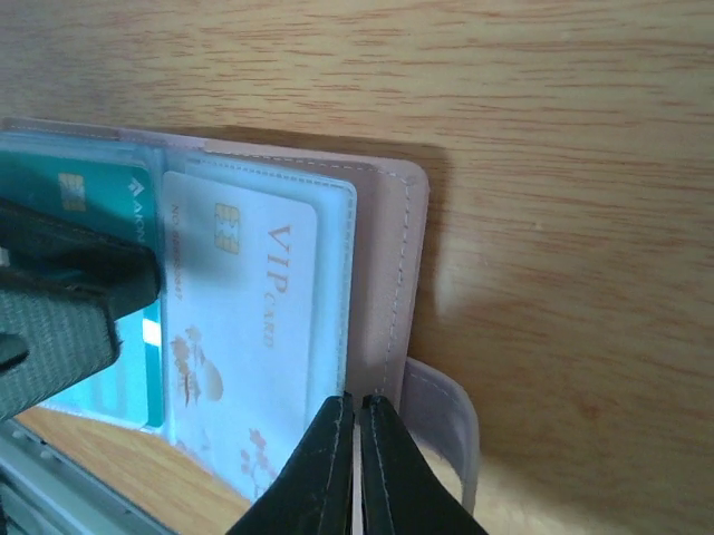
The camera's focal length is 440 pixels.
With the picture turned half a revolution, where would the teal card seen at (103, 195) lie relative to the gripper, right or left?
(a) right
(b) left
a
Which vertical line of a 3x3 composition grid lies closer to the teal card seen at (103, 195): right or left?
(a) left
(b) right
a
